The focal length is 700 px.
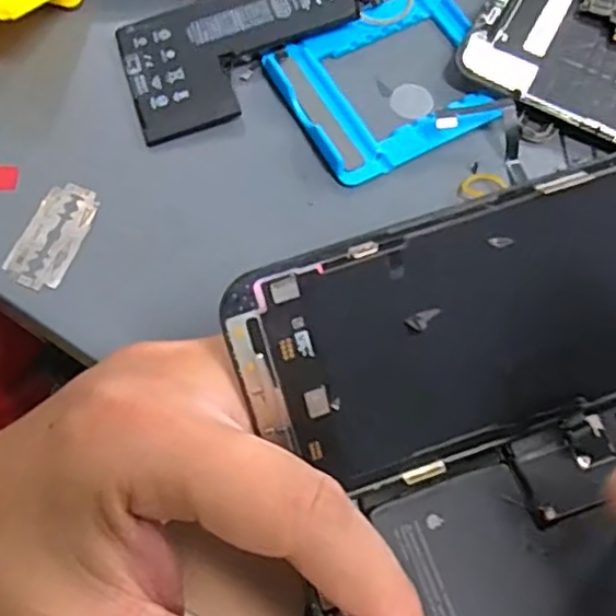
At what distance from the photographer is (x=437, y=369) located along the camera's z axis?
7.21 inches

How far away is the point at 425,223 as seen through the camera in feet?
0.54

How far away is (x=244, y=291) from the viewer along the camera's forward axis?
0.16 m

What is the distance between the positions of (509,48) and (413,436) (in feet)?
0.55

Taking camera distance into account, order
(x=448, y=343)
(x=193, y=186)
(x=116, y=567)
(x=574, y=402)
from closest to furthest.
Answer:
(x=116, y=567) → (x=448, y=343) → (x=574, y=402) → (x=193, y=186)

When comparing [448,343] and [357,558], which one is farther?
[448,343]

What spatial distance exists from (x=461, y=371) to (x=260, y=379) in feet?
0.17

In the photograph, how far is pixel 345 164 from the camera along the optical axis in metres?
0.26

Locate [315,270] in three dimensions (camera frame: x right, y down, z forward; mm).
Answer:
(2, -9, 162)

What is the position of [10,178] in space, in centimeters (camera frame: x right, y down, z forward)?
(-11.2, -4.8, 25.8)

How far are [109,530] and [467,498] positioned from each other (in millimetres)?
97

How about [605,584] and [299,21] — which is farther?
[299,21]

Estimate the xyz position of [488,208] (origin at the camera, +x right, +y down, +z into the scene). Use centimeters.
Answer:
(4.2, -2.3, 16.5)

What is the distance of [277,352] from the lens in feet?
0.55

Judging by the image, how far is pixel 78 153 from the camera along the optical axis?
0.862 feet

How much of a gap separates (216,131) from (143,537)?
0.16 m

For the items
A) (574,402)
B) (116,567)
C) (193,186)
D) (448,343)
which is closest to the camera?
(116,567)

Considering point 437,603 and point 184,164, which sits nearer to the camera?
point 437,603

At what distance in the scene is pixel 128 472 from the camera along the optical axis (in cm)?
15.1

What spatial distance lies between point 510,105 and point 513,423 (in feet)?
0.41

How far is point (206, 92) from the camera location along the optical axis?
10.60 inches

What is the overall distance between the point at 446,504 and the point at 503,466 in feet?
0.06

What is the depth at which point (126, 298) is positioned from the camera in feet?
0.79
